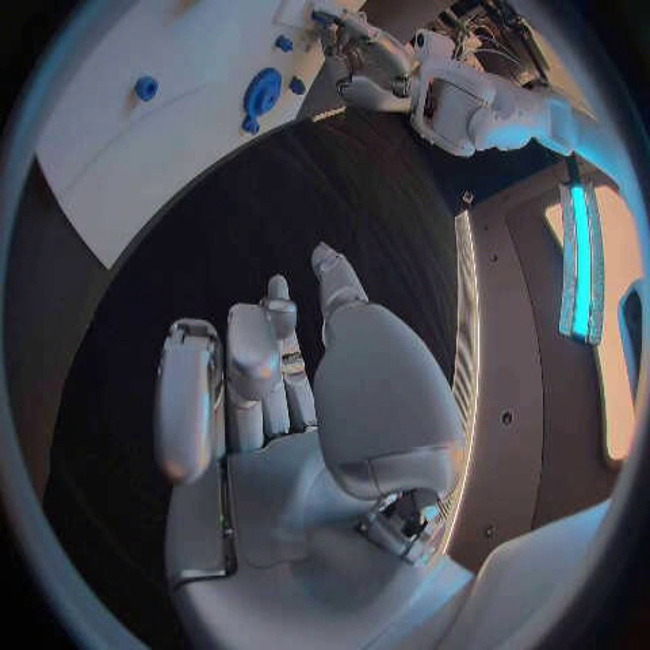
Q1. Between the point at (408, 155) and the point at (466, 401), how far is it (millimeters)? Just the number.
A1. 2092

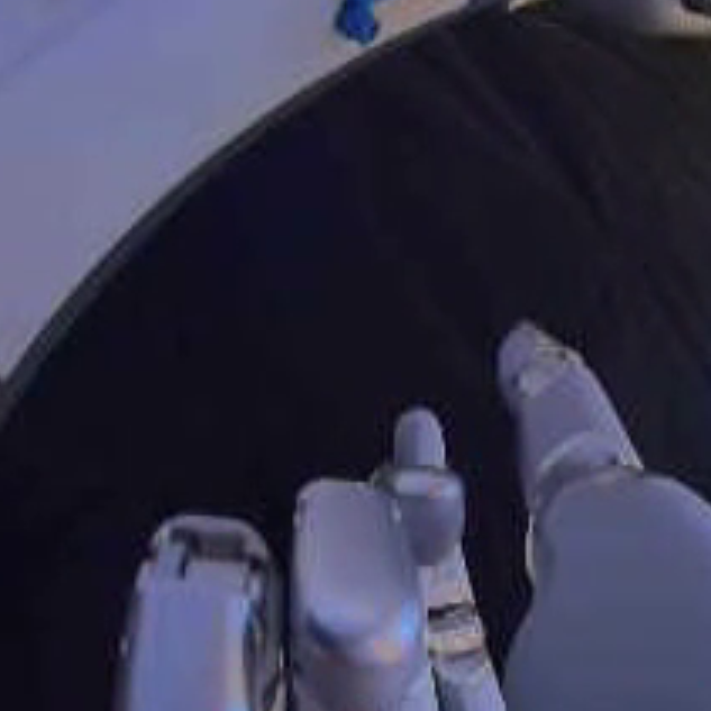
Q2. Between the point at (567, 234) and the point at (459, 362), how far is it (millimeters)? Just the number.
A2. 348

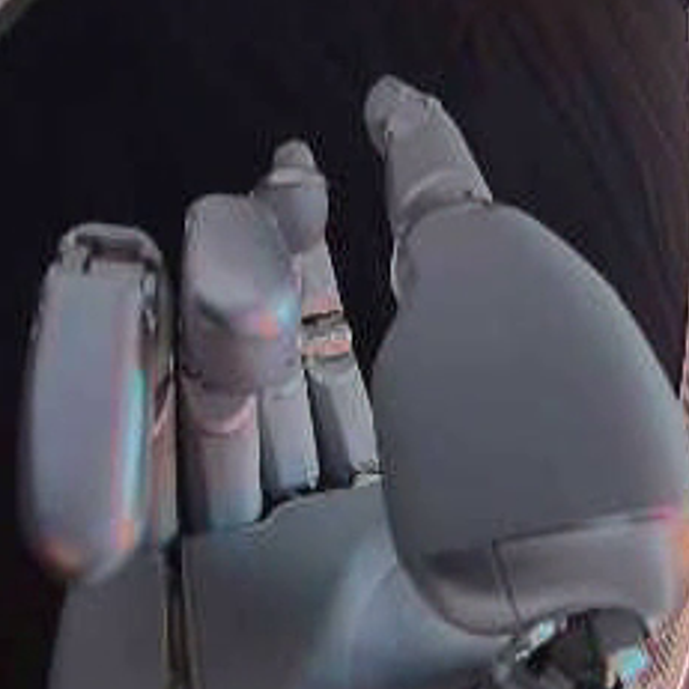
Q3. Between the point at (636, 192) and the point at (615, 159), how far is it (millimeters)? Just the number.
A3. 147

